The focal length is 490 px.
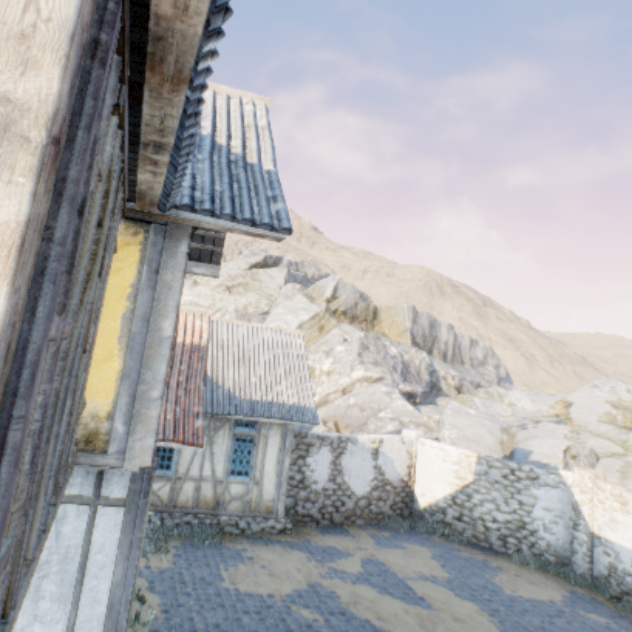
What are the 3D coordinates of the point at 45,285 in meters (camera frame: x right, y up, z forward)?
(-0.97, 0.11, 1.68)

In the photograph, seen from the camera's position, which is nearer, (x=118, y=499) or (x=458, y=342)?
(x=118, y=499)

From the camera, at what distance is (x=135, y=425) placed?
590cm

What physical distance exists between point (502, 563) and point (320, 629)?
28.3 ft

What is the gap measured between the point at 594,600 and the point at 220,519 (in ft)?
35.4

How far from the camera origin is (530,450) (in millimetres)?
20764

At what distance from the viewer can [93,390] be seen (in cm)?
565

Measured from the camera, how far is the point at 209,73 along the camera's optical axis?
2635mm

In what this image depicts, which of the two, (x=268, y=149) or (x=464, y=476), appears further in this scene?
(x=464, y=476)

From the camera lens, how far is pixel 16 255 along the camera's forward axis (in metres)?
1.43

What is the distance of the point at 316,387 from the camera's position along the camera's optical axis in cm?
3070

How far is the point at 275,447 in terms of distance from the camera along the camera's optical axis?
16809mm

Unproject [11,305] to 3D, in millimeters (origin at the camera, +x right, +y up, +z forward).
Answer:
(-943, 35, 1444)

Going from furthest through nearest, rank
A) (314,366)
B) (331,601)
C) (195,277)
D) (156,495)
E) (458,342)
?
(195,277), (458,342), (314,366), (156,495), (331,601)

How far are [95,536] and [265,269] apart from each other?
4601cm

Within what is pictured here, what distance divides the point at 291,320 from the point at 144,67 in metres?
38.5

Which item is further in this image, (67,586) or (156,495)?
(156,495)

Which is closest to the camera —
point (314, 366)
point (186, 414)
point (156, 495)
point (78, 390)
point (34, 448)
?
point (34, 448)

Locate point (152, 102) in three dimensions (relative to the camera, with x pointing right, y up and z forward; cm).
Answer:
(-103, 134, 285)

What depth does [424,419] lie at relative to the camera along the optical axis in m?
25.4

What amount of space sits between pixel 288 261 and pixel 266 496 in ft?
141

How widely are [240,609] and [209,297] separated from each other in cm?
3800

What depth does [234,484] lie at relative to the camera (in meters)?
16.3
